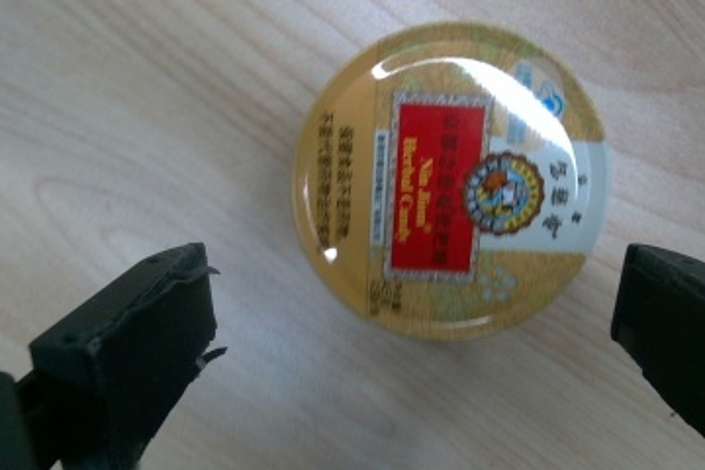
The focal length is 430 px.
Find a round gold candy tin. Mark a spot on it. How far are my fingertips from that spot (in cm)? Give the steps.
Where the fingertips would meet: pixel (410, 259), depth ≈ 11.2 cm
Round gold candy tin: pixel (451, 181), depth ≈ 9.1 cm
Ahead = object depth − fingertip depth = 9.1 − 11.2 = -2.1 cm
Right of the fingertips ≈ 0.7 cm
Down from the fingertips ≈ -1.8 cm
Distance = √(ahead² + right² + down²) = √((-2.1)² + 0.7² + (-1.8)²) = 2.9 cm
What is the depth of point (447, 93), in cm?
8.7
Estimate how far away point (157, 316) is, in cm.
6.9
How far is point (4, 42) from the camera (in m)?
0.106
